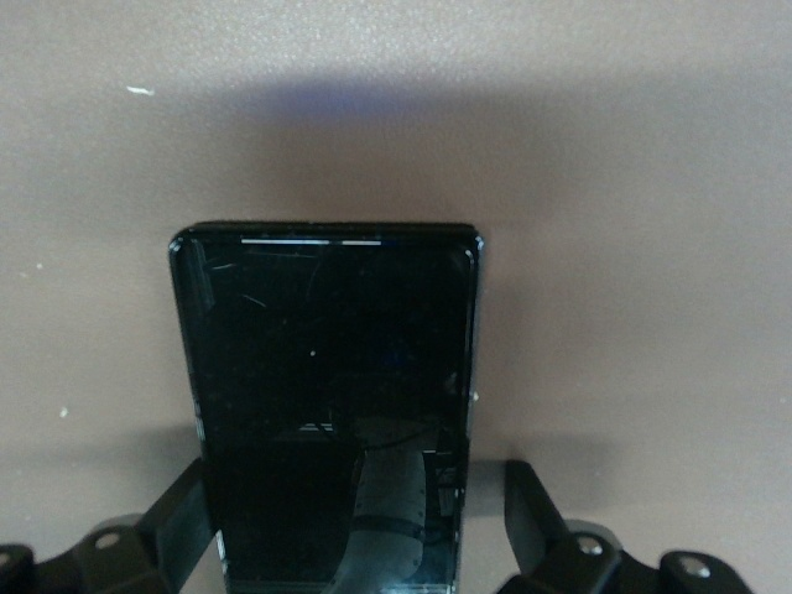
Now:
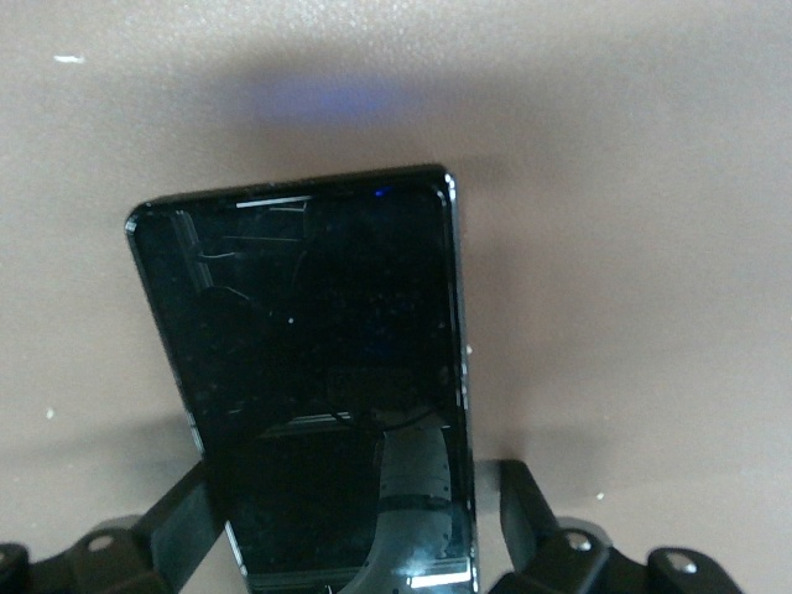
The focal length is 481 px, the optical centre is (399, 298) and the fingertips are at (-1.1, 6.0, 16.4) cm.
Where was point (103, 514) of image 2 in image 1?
[98, 512]
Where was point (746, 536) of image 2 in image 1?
out of view
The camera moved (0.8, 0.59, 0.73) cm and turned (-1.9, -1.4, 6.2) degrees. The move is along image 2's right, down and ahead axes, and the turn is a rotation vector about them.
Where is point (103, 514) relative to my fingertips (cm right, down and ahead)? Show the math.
Match in image 1: (98, 512)
Lens distortion: small
Corrected for the turn = (98, 512) rotated by (1.9, 1.4, -6.2) degrees = (142, 520)
Shift in x = 142 - 103 = 39 px
Pixels from centre = 142 - 399 = -257 px
Depth = (focal length * move right - pixels from centre * move ahead) / shift = (481 * 0.8 - (-257) * 0.73) / 39 = (384.8 - (-187.61)) / 39 = 572.41 / 39 = 14.7 cm
Right of the camera ~ -9.2 cm
Down from the camera ~ 6.7 cm
Offset = (right, down, depth) - fingertips = (-9.2, 6.7, 14.7) - (-1.1, 6.0, 16.4) = (-8.1, 0.7, -1.7) cm
Is that point where the fingertips would close? no
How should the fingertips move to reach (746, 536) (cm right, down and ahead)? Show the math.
Match in image 1: out of view, so can't triangulate
Estimated depth ~ 15.5 cm
Right of the camera ~ 11.3 cm
Down from the camera ~ 7.8 cm
Offset = (right, down, depth) - fingertips = (11.3, 7.8, 15.5) - (-1.1, 6.0, 16.4) = (12.4, 1.8, -0.9) cm
Is that point where the fingertips would close? no
